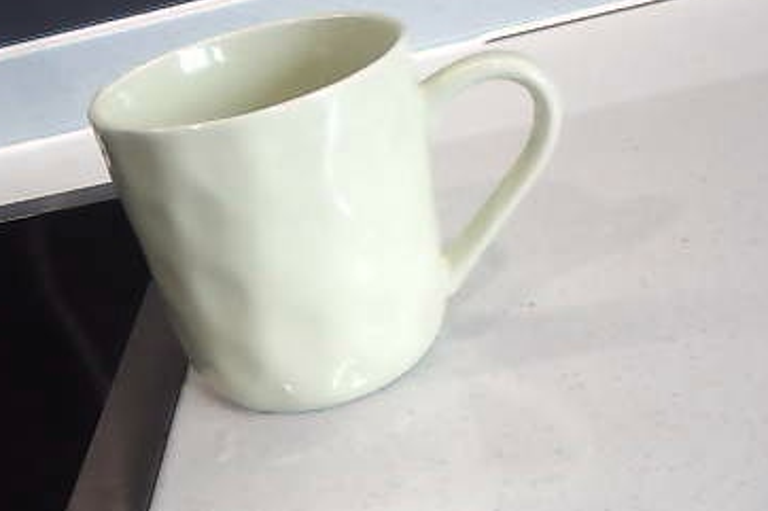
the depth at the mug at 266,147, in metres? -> 0.24m
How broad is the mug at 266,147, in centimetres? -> 12cm
